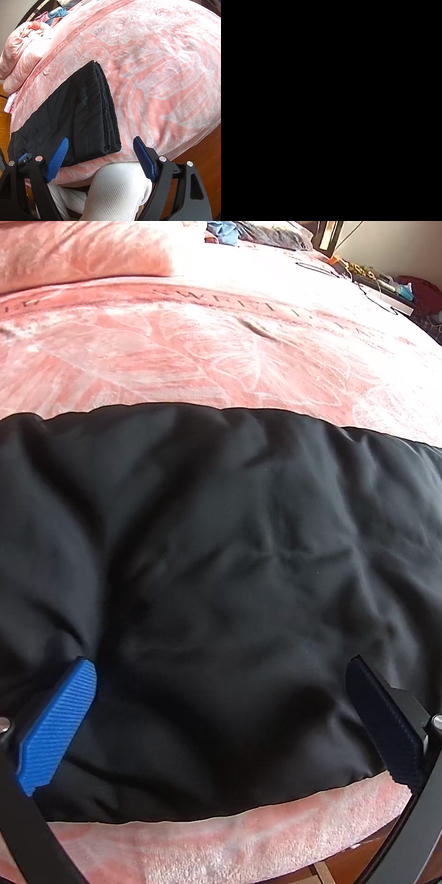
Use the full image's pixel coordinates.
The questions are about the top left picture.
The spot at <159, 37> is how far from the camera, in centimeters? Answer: 17.3
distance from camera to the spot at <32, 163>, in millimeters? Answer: 58
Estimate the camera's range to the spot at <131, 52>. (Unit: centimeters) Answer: 19.8
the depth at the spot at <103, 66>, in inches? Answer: 8.9
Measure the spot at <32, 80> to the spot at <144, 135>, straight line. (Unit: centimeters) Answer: 69.3
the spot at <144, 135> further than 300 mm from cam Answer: No
